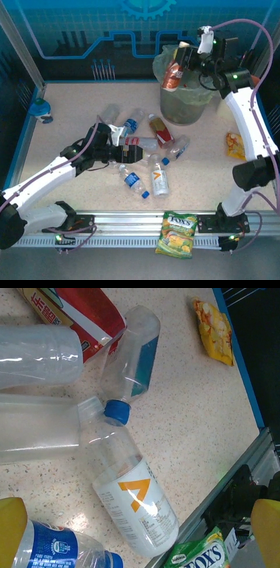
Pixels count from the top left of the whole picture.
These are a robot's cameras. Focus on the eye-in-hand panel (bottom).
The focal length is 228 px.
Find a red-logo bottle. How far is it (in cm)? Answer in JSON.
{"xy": [6, 352], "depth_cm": 18.0}
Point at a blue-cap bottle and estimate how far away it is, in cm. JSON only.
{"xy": [132, 361], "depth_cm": 27.8}
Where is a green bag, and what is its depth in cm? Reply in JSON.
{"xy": [199, 556], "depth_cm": 33.4}
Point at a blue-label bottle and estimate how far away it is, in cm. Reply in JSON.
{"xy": [53, 547], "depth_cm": 18.0}
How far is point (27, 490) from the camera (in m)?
0.224
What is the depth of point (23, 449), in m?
0.178
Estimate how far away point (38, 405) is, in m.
0.192
